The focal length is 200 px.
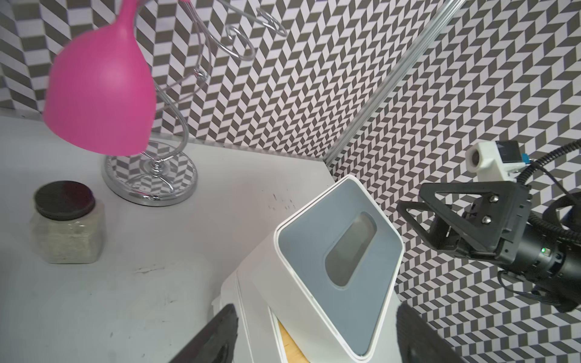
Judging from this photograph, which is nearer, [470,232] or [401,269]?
[470,232]

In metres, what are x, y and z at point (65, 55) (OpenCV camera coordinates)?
(-0.205, -0.110, 0.175)

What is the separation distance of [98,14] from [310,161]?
2.103 ft

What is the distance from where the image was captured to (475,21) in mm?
533

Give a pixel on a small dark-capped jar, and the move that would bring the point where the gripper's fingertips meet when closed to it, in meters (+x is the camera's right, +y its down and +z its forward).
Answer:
[67,223], offset (-0.264, -0.018, 0.131)

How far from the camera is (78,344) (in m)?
0.247

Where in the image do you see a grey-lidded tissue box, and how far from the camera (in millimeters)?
[339,251], 218 millimeters

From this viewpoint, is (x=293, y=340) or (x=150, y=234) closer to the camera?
(x=293, y=340)

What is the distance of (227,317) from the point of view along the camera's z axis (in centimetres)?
8.4

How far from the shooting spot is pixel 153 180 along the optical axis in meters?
0.391

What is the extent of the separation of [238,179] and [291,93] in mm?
272

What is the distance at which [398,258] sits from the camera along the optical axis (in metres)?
0.269

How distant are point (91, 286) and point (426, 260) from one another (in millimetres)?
741

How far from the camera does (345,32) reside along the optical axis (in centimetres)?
50.1

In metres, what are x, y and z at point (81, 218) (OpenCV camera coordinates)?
(-0.257, 0.029, 0.234)

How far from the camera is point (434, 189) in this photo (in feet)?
0.717

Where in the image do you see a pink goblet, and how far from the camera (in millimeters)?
(100, 94), 190 millimeters

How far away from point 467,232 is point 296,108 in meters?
0.536

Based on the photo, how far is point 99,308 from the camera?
27.2 cm

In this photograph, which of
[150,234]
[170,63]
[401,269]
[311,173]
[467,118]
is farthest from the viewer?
[311,173]
